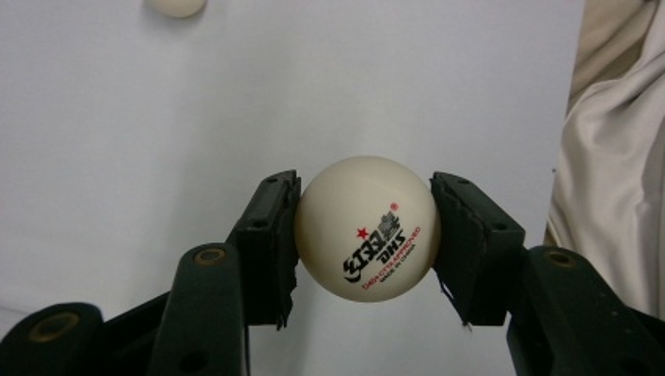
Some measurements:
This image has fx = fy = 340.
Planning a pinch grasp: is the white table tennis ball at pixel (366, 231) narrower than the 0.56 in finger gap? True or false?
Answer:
false
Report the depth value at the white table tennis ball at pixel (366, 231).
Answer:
Approximately 7.1 cm.
